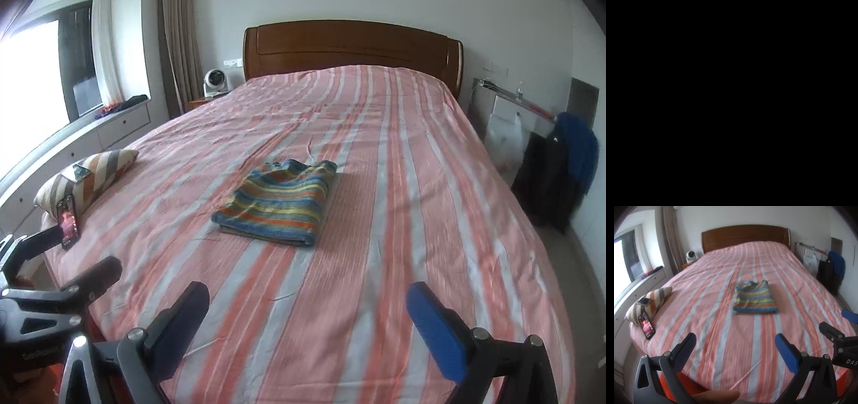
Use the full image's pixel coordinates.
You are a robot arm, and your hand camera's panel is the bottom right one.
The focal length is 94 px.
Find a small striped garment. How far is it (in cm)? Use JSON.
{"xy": [754, 299], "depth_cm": 42.0}
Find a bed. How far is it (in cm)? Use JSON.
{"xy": [720, 328], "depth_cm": 32.7}
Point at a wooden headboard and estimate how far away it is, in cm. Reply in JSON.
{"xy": [745, 236], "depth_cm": 146.7}
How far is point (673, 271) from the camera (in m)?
2.084
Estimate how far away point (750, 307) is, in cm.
37.6
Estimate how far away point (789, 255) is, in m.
1.110
